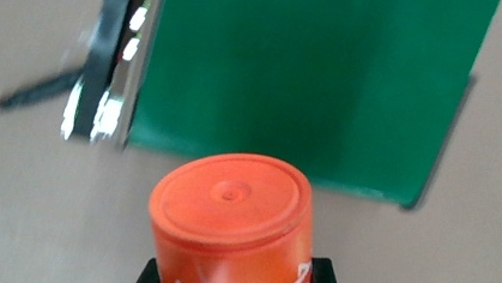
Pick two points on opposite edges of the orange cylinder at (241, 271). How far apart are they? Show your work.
Real span: about 4.1 cm
Edge pixels: (160, 272), (311, 271)
Span in pixels = sqrt((311 - 160)^2 + (272 - 271)^2) = 151 px
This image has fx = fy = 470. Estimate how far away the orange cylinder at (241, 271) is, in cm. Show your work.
Distance from the camera = focal length * real span / span in pixels = 470 * 4.1 / 151 = 12.8 cm
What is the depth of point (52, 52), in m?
0.257
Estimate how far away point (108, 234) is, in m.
0.294
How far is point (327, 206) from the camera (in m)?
0.315
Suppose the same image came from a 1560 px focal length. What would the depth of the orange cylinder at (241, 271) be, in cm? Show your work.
Distance from the camera = focal length * real span / span in pixels = 1560 * 4.1 / 151 = 42.4 cm
